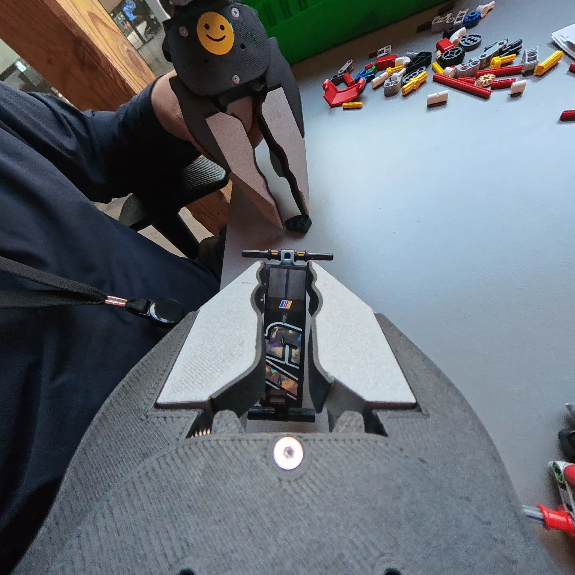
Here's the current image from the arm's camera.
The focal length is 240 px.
Question: Say how far pixel 440,10 is from the long black printed panel seen at 284,336. [mm]
Answer: Roughly 403 millimeters

Question: Of the long black printed panel seen at 284,336 and pixel 148,290, which sits deeper in the scene?
Answer: Pixel 148,290

Question: How far does pixel 274,504 lie from the point of view of this shot in mm?
Answer: Roughly 43 millimeters

Question: dist pixel 256,66 to pixel 148,290 in mm?
Answer: Roughly 229 millimeters

Question: Tell me how far into the scene pixel 186,195 sits, measured from the camera. [mm]
Answer: Roughly 370 millimeters

Question: Which object has the greater depth, pixel 256,66 or pixel 465,93?
Answer: Pixel 465,93

Question: For pixel 440,10 and pixel 429,127, whose distance to the camera is larger?
Answer: Pixel 440,10

